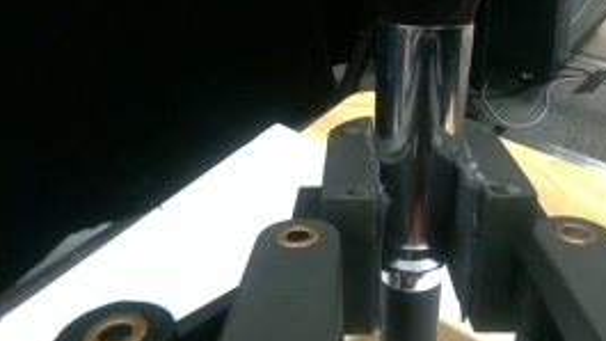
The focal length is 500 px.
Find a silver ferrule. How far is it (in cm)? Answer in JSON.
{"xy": [421, 51], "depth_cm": 8.6}
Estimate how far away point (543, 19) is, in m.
1.453
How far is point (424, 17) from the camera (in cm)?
8.3
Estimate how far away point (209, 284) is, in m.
0.324
